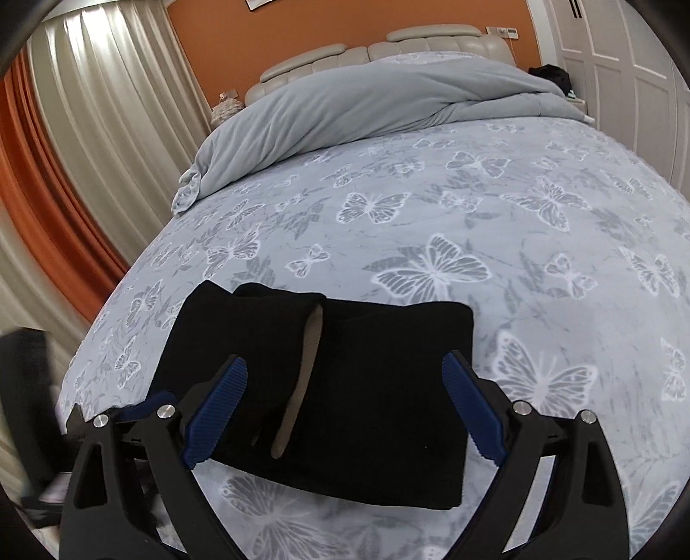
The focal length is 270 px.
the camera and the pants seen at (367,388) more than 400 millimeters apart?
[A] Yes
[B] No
B
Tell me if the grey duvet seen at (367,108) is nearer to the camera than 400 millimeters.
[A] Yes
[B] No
B
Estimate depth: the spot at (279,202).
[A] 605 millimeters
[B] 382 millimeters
A
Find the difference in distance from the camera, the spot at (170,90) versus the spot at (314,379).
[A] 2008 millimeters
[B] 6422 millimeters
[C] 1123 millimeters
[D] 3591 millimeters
C
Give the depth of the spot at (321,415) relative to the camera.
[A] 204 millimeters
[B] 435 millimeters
A
